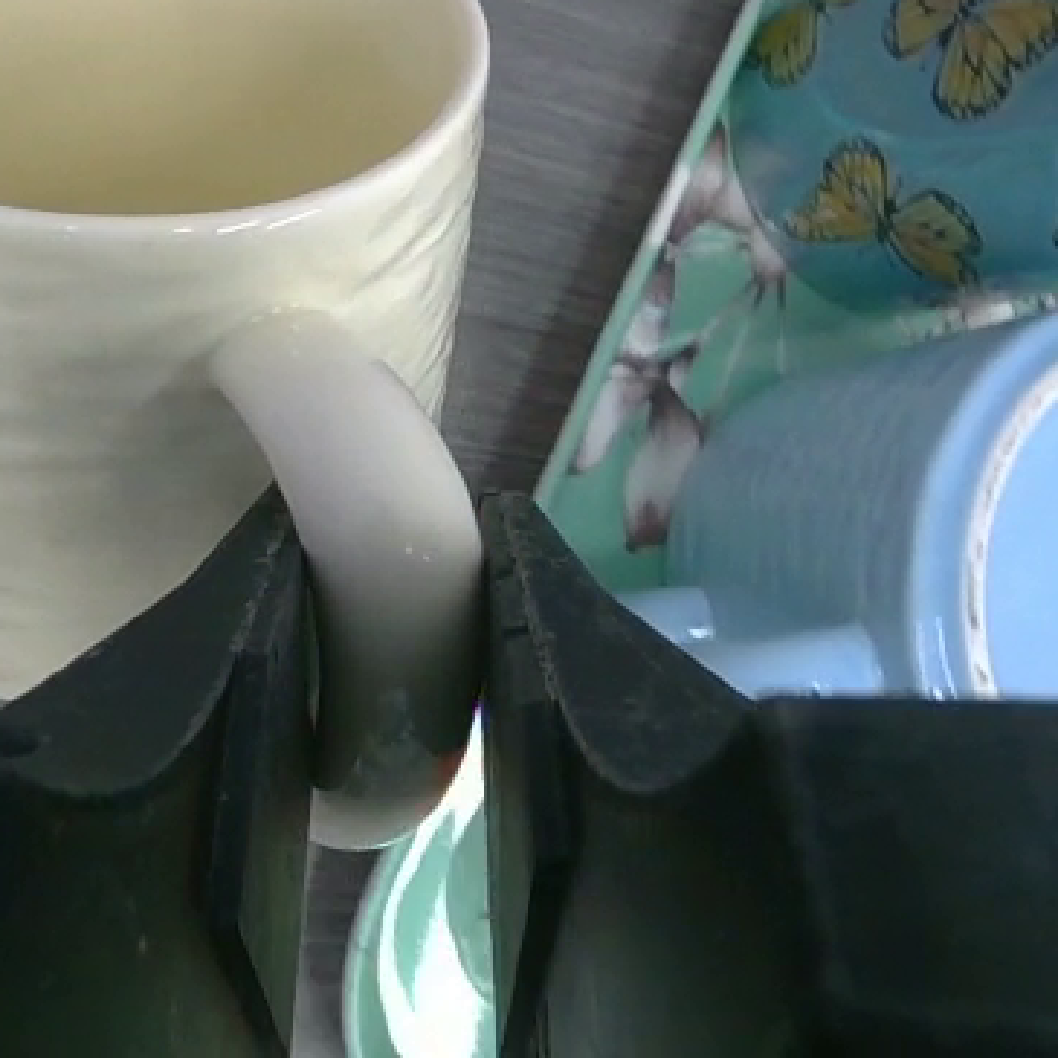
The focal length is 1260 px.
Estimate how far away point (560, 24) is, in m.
0.278
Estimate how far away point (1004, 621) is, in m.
0.196
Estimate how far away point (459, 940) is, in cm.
24.5
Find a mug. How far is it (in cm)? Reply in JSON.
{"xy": [94, 50], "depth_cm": 17.7}
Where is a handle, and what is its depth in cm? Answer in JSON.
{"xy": [334, 413], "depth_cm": 12.0}
